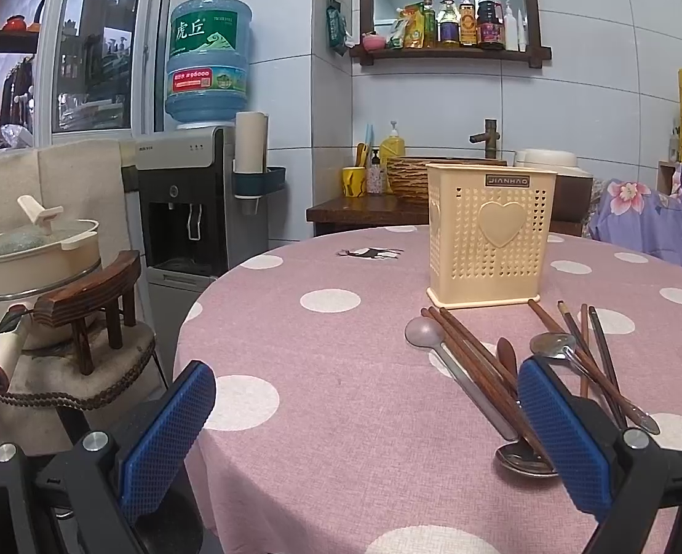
What's the straight distance from the point at <312, 242> over to the wooden stool at pixel <89, 308>, in cm? 41.3 cm
Give me the range from the camera to the wooden stool at pixel <89, 308>. I need it in cm. 43.1 cm
What's the depth to the point at <312, 242>, in cm? 70.3 cm
